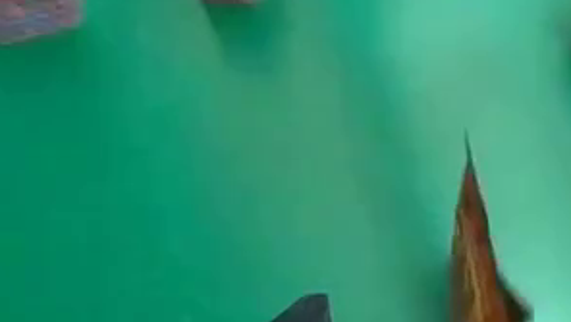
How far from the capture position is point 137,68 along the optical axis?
465 mm

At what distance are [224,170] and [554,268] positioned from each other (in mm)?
208

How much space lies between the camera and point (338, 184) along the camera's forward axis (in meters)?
0.384

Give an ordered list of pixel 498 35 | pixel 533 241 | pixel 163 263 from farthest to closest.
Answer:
pixel 498 35
pixel 163 263
pixel 533 241

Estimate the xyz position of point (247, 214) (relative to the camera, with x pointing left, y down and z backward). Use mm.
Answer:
(21, 33, -385)

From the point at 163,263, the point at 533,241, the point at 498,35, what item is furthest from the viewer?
the point at 498,35

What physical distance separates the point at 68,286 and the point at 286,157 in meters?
0.146

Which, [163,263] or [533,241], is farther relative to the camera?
[163,263]

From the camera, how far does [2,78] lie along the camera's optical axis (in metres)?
0.481

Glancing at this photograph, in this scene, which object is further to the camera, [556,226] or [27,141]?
[27,141]

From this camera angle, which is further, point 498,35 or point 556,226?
point 498,35

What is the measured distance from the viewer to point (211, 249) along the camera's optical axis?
377 millimetres

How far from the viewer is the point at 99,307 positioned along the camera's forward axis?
0.371 metres

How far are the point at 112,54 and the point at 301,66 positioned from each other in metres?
0.136

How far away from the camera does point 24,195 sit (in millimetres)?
423

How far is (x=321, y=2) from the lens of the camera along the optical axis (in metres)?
0.469

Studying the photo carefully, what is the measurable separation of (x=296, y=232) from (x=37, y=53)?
24.3 centimetres

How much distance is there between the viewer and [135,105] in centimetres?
44.8

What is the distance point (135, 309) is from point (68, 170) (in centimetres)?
11.0

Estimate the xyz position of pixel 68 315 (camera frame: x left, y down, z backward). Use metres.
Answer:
(0.119, 0.088, -0.372)

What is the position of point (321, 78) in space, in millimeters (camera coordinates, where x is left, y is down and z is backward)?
(-26, -55, -431)

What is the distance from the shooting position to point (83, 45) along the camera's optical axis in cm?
48.6
